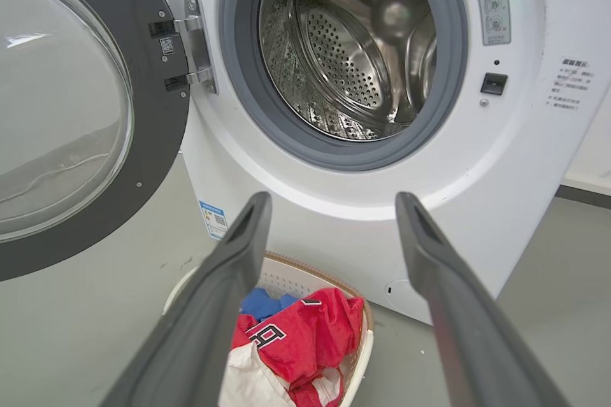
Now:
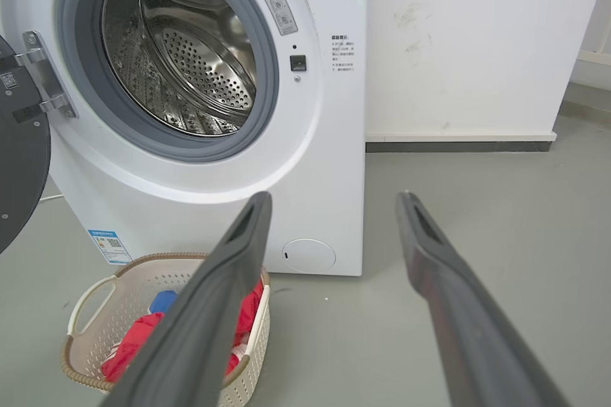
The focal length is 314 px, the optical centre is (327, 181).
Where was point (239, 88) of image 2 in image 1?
[372, 85]
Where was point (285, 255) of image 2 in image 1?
[389, 290]
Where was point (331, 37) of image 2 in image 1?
[562, 61]
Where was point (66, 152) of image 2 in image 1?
[200, 127]
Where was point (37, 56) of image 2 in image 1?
[194, 24]
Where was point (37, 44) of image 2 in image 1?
[196, 11]
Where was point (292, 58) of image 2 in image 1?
[487, 76]
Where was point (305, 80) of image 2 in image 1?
[495, 107]
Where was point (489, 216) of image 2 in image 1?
out of view
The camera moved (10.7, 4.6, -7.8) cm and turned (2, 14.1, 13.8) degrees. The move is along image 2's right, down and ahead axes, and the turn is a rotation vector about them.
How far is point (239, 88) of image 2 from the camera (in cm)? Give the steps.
In image 1: (372, 85)
Lens distortion: small
Corrected for the turn = (372, 85) rotated by (-2, -14.1, -13.8) degrees = (272, 98)
Shift in x = 272 - 239 = 33 px
Pixels from centre = 272 - 327 = -55 px
Depth = (focal length * move right - pixels from centre * move ahead) / shift = (314 * 10.7 - (-55) * (-7.8)) / 33 = (3359.8 - 429) / 33 = 2930.8 / 33 = 88.8 cm
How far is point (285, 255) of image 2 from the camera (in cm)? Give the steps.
In image 1: (389, 290)
Lens distortion: small
Corrected for the turn = (389, 290) rotated by (-2, -14.1, -13.8) degrees = (337, 291)
Shift in x = 337 - 285 = 52 px
Pixels from centre = 337 - 327 = 10 px
Depth = (focal length * move right - pixels from centre * move ahead) / shift = (314 * 10.7 - 10 * (-7.8)) / 52 = (3359.8 - (-78)) / 52 = 3437.8 / 52 = 66.1 cm
